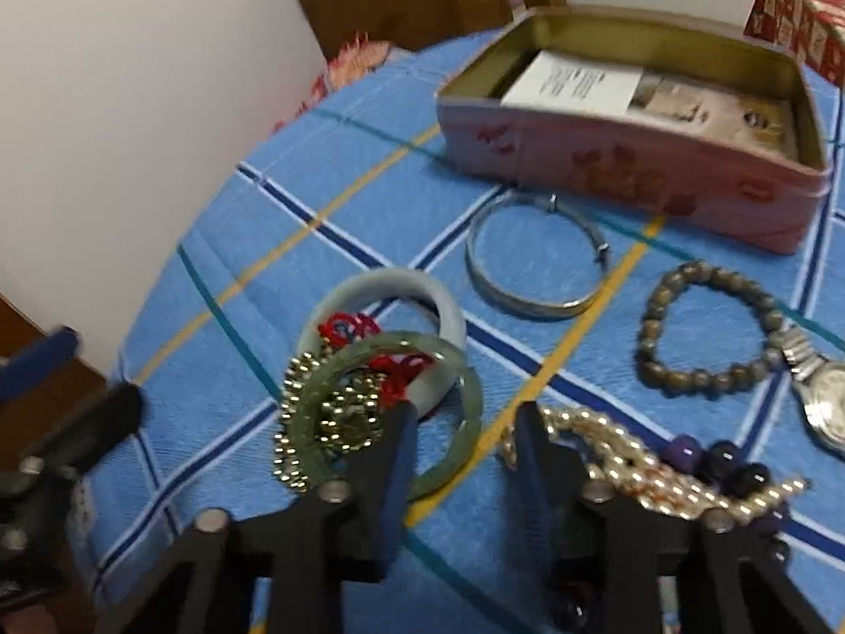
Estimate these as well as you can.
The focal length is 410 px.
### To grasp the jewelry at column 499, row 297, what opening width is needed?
Around 2.5 inches across.

